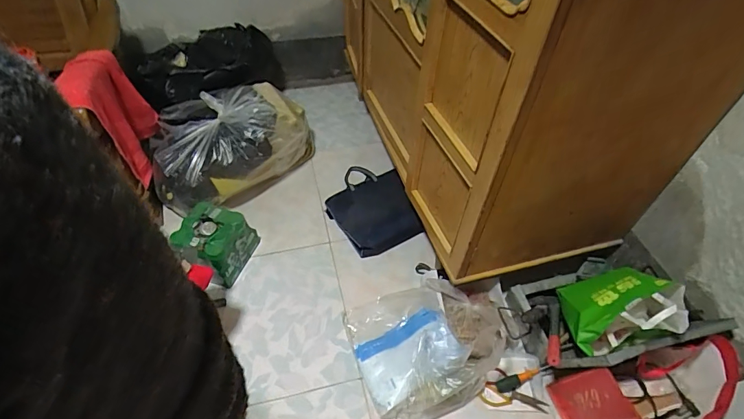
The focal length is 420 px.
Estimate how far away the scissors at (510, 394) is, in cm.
116.9
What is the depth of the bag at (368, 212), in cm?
157.5
